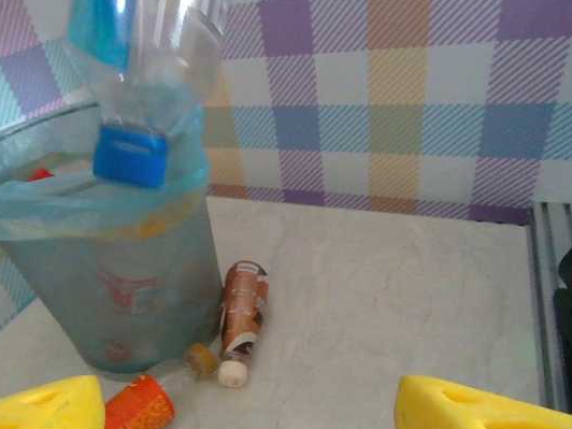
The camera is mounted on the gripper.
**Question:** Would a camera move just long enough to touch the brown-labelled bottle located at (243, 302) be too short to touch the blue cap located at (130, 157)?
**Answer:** no

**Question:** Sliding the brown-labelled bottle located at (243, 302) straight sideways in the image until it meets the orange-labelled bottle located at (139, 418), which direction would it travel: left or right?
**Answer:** left

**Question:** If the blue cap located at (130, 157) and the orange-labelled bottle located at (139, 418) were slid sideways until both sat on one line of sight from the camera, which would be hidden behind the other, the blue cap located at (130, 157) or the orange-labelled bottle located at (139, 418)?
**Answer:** the orange-labelled bottle

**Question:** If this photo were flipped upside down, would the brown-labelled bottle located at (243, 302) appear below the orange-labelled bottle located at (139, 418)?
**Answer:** yes

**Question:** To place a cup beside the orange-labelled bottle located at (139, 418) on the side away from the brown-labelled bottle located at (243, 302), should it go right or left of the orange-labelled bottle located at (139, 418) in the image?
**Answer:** left

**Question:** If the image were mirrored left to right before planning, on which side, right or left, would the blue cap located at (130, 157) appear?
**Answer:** right

